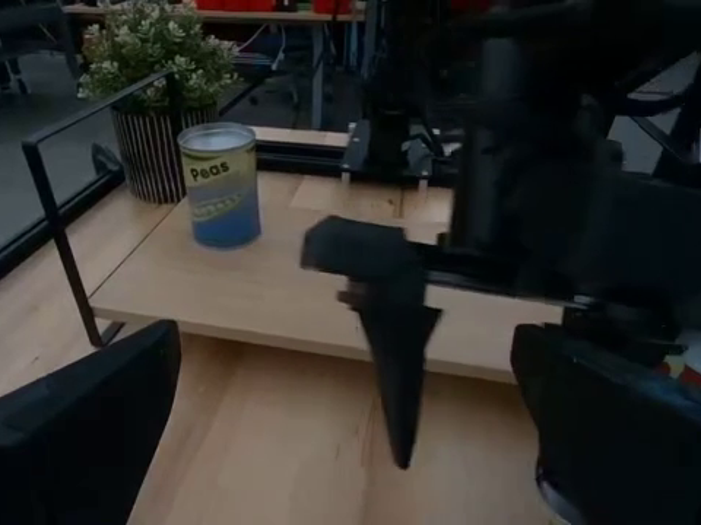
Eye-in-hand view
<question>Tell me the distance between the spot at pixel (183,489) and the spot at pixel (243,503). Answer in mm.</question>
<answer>40 mm.</answer>
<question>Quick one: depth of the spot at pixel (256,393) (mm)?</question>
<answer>357 mm.</answer>
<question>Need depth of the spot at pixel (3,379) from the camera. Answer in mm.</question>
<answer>349 mm.</answer>
